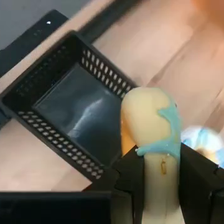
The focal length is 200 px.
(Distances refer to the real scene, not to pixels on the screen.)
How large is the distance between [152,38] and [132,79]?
0.071 m

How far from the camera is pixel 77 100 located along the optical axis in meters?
0.272

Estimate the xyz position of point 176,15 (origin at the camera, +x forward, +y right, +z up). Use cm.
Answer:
(30.6, 10.2, 15.2)

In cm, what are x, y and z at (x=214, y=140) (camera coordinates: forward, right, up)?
(25.5, 13.8, -3.8)

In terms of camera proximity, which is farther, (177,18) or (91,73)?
(177,18)

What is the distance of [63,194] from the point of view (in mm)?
37

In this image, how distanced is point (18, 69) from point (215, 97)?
0.279 meters

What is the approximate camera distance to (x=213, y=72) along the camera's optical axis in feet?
0.978

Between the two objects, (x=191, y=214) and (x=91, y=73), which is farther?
(x=91, y=73)

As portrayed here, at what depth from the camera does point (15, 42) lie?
2.063 feet

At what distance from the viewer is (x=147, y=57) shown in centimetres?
29.4

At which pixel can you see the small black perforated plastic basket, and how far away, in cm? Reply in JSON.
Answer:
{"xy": [63, 109], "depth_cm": 26.9}

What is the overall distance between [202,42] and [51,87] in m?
0.235

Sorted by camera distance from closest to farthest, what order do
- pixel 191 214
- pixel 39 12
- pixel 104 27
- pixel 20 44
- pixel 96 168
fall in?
1. pixel 191 214
2. pixel 96 168
3. pixel 104 27
4. pixel 20 44
5. pixel 39 12

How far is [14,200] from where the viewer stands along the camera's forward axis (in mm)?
37

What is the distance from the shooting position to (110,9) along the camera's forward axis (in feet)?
0.926

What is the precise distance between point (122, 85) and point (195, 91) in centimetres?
12.4

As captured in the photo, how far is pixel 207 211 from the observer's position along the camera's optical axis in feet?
0.187
